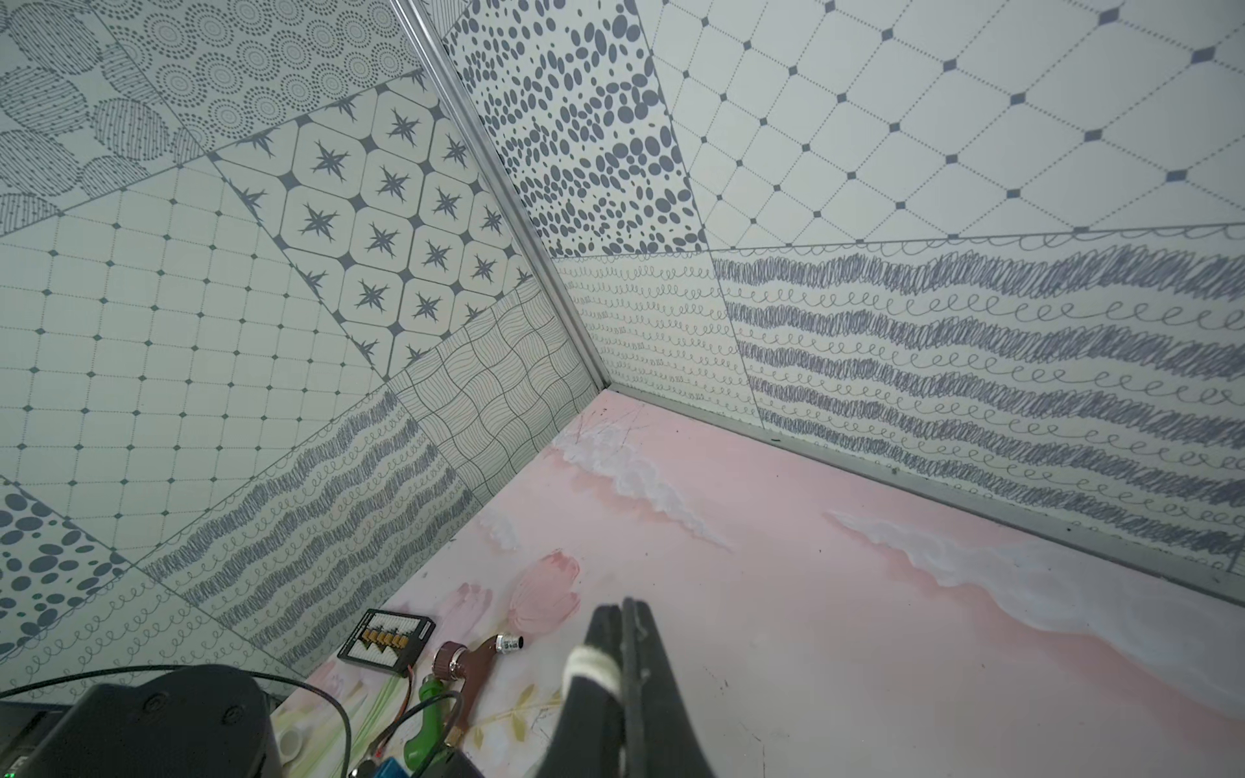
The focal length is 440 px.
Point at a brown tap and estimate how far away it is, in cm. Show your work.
Position in the image: (464, 666)
Edge pixels: (434, 658), (481, 688)
Apparent span = sqrt((481 - 434)**2 + (688 - 658)**2) = 56 px
Real span ~ 6.7 cm
Distance = focal length * real span / apparent span = 440 * 6.7 / 56 = 52.6 cm
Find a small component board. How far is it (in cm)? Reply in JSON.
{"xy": [386, 641], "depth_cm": 60.8}
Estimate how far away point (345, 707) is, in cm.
57.5
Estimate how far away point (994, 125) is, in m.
0.279
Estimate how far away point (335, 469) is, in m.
0.671
